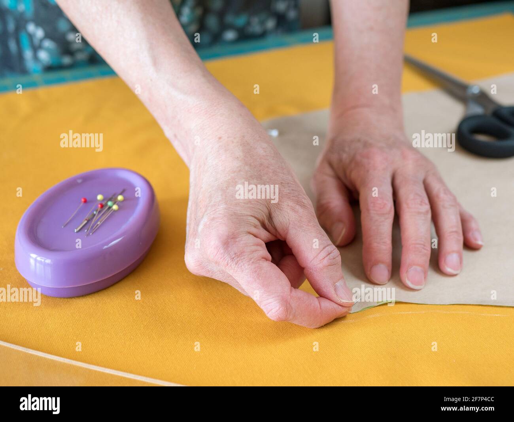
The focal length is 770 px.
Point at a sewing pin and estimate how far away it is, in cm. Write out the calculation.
Pixel: (92, 214)
Endpoints: (74, 231), (123, 189)
Apparent size = sqrt((123 - 74)^2 + (231 - 189)^2) = 65 px
True size: about 3.9 cm
Distance = focal length * true size / apparent size = 770 * 3.9 / 65 = 46.2 cm
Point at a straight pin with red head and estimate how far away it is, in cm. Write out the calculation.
Pixel: (94, 217)
Endpoints: (85, 235), (102, 203)
Apparent size = sqrt((102 - 85)^2 + (235 - 203)^2) = 36 px
True size: about 2.2 cm
Distance = focal length * true size / apparent size = 770 * 2.2 / 36 = 47.1 cm
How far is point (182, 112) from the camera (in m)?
0.458
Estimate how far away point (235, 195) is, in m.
0.413
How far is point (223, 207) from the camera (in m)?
0.410
